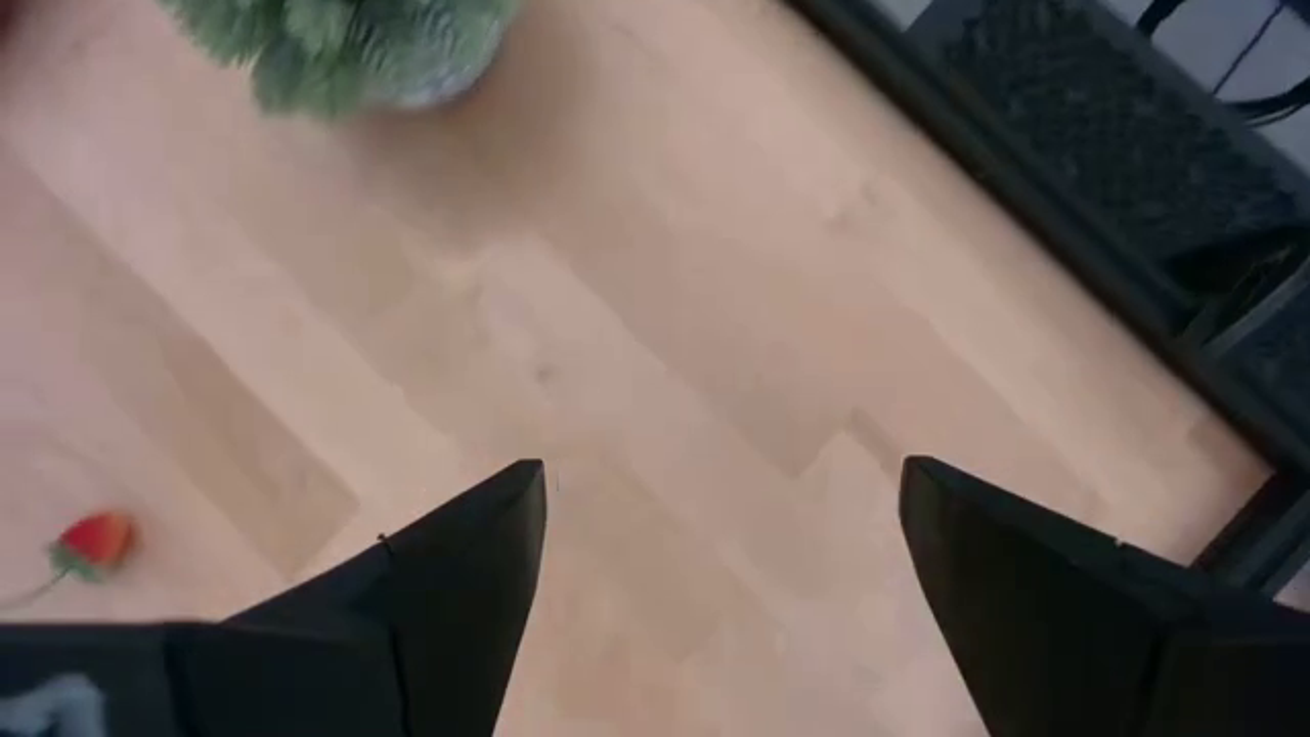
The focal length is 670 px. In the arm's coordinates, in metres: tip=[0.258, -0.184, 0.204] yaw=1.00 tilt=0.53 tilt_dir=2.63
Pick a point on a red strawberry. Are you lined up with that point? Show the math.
Red strawberry: at (89, 551)
Where the gripper would land: (700, 488)
Gap right in the image ≈ -0.268 m
Gap up in the image ≈ -0.030 m
Image right, in the arm's axes = (cos(yaw), sin(yaw)) = (cos(1.00), sin(1.00)) = (0.540, 0.841)
Image up, in the arm's axes = (-sin(yaw), cos(yaw)) = (-0.841, 0.540)
Move = gap right × image right + gap up × image up = -0.268 × (0.540, 0.841) + (-0.030) × (-0.841, 0.540) = (-0.119, -0.242) m
Target = tip + move = (0.258, -0.184) + (-0.119, -0.242) = (0.139, -0.426) m
Distance to move = √((-0.119)² + (-0.242)²) = 0.270 m
Lined up (within 0.02 m)? 0.270 ≥ 0.02, so no
